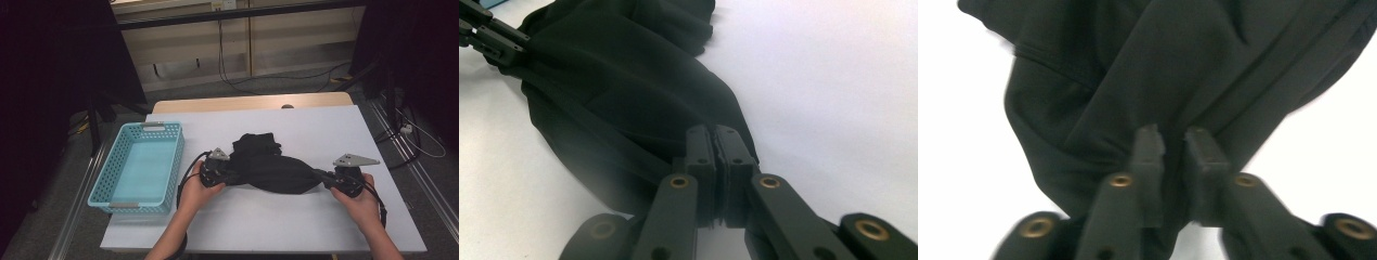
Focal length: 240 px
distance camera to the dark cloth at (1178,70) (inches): 4.2
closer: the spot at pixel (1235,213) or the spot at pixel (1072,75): spot at pixel (1235,213)
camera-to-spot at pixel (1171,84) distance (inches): 4.2
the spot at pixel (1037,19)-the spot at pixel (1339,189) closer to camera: spot at pixel (1037,19)
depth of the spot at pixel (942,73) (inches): 4.6
